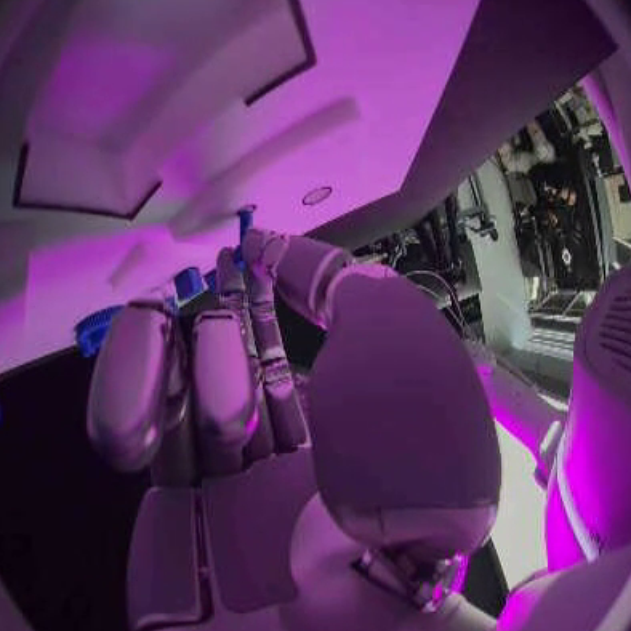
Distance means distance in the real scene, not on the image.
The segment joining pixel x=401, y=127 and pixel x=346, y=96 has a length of 52 mm.
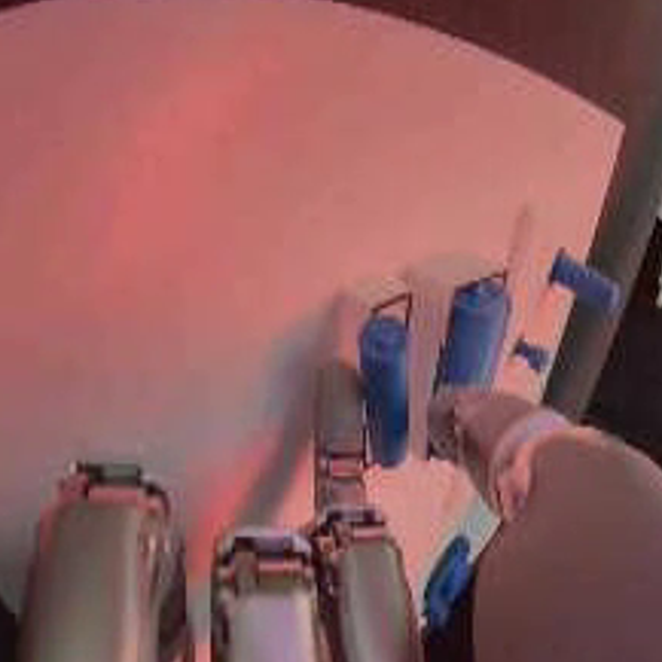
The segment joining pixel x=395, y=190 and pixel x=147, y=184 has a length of 76 mm.
